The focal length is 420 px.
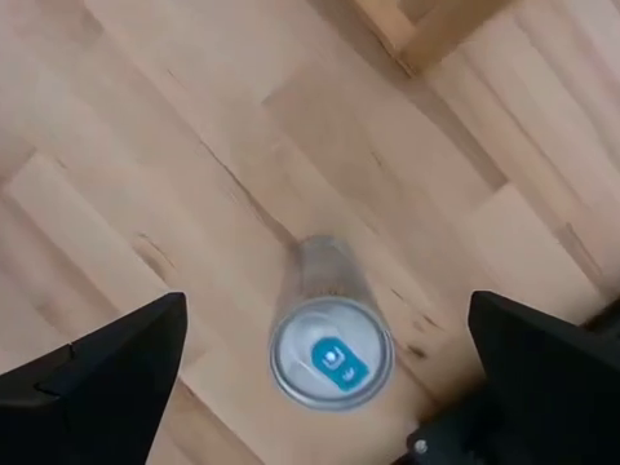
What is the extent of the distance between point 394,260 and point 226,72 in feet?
0.564

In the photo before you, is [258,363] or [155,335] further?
[258,363]

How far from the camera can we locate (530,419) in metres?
0.086

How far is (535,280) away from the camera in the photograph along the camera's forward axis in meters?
0.301

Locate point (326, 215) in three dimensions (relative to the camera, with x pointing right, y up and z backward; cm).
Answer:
(1.1, 1.2, -29.5)

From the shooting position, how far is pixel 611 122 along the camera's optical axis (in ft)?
0.929

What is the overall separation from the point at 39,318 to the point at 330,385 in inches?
10.05

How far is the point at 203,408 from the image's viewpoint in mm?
321

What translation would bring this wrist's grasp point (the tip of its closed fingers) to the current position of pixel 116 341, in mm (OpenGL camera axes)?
(-41, -1, 34)

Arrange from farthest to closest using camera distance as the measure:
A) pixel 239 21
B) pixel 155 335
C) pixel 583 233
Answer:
pixel 583 233 > pixel 239 21 > pixel 155 335

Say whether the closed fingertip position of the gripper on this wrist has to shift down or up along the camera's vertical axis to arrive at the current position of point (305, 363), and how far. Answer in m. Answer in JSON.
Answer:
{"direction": "down", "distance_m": 0.034}

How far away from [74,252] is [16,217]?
4.9cm

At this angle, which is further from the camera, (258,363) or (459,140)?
(258,363)

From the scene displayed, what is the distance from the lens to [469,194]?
29.2 centimetres

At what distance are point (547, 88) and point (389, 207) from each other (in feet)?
0.416

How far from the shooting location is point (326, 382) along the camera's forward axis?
0.171 metres

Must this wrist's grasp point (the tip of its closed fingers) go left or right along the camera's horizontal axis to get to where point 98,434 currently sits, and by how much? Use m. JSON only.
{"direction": "left", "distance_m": 0.041}

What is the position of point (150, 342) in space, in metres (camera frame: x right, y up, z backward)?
(-0.032, -0.022, -0.084)

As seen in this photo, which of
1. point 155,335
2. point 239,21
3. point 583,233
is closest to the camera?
point 155,335

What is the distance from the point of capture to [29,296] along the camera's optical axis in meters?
0.307

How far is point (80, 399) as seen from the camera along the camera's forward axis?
0.062 meters

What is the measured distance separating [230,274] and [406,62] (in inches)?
7.33

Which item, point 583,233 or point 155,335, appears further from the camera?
point 583,233

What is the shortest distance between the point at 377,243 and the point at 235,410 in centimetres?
16.7

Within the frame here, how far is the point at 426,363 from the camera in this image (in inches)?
12.28

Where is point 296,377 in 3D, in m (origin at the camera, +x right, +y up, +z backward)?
(-0.006, -0.059, -0.171)

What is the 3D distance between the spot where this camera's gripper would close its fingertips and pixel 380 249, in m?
0.194
